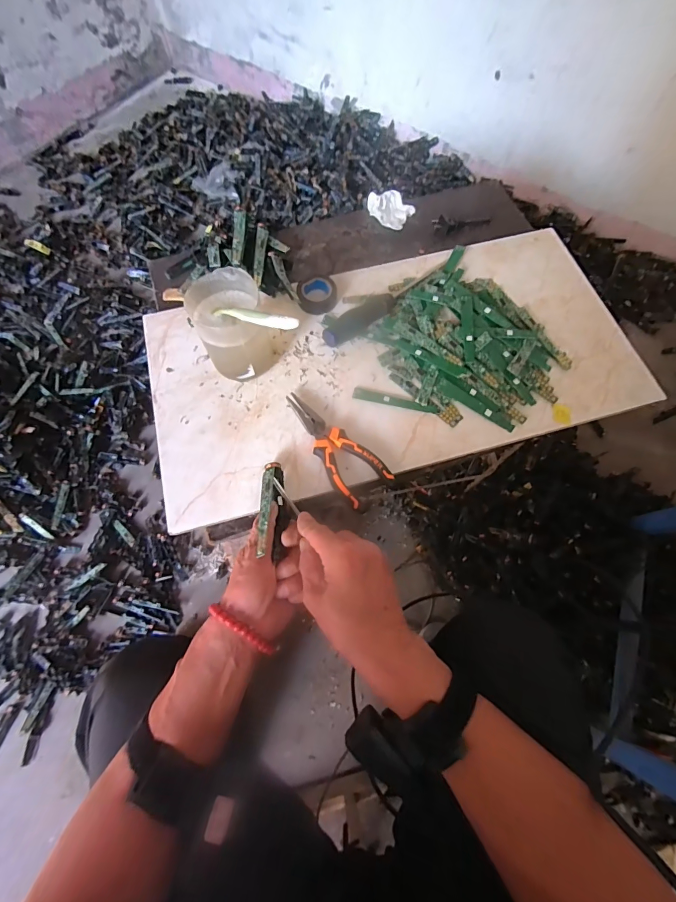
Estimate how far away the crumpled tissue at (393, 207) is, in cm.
58.1
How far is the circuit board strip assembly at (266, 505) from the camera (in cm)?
38.0
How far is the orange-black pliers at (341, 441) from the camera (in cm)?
42.8
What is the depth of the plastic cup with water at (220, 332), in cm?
43.0
